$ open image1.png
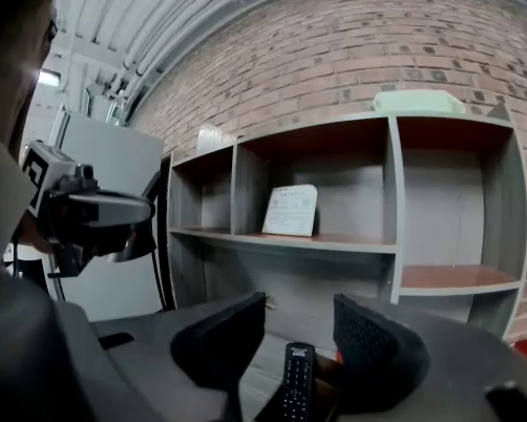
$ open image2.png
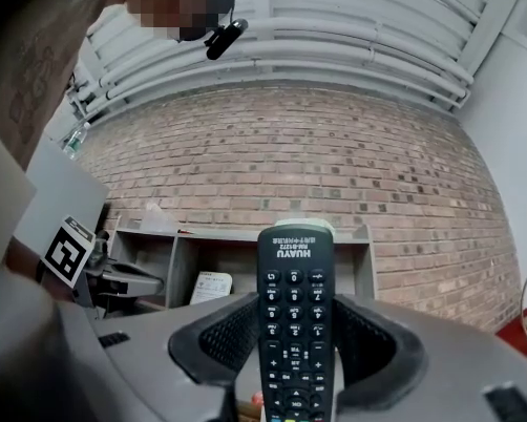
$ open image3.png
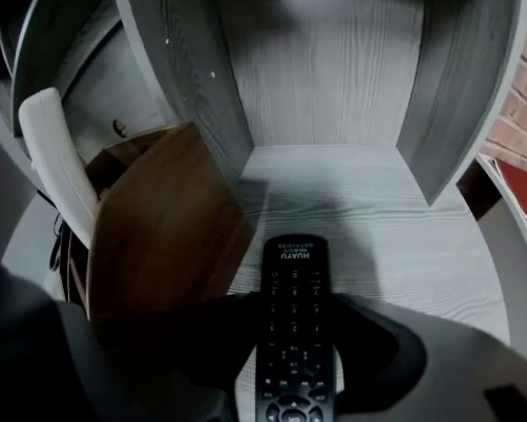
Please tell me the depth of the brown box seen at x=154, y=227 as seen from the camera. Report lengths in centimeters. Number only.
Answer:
7.1
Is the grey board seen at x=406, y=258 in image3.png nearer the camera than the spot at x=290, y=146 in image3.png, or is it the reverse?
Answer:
grey board seen at x=406, y=258 in image3.png
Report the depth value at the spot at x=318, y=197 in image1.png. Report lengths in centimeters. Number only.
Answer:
37.5
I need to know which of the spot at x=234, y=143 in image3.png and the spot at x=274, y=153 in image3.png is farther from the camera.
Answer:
spot at x=274, y=153 in image3.png
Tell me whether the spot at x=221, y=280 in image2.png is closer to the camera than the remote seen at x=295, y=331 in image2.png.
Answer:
Nope
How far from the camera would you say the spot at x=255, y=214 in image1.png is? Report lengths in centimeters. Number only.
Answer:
40.2
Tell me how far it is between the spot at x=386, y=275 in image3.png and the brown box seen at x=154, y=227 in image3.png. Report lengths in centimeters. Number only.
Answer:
16.7
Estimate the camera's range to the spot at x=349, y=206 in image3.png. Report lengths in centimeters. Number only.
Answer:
15.7
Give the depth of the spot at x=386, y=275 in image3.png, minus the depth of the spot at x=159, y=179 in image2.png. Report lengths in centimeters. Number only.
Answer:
-67.4
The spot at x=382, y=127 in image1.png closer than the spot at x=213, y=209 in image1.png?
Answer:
Yep
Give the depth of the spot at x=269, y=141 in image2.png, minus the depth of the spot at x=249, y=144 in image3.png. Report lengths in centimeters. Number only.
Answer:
51.0
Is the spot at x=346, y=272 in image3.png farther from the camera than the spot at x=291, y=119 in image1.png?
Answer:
Nope
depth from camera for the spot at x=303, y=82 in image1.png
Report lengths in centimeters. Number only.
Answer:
42.0
